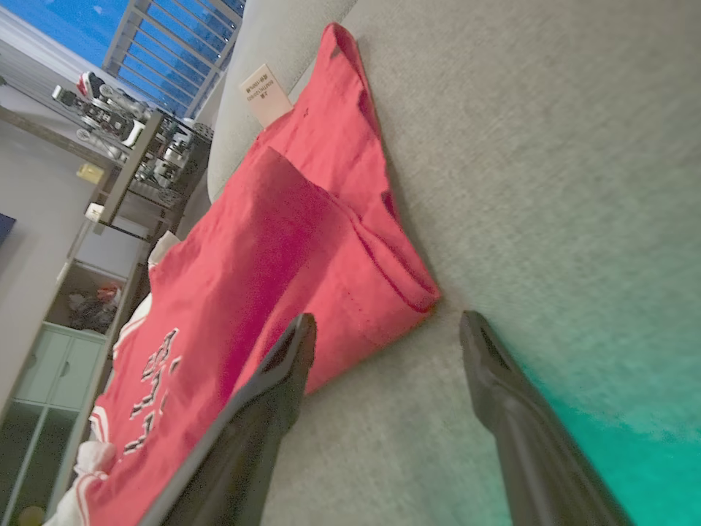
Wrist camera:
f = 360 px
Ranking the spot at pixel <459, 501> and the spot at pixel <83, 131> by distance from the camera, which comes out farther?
spot at pixel <83, 131>
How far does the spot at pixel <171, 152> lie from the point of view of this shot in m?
2.70
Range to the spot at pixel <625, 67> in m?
0.09
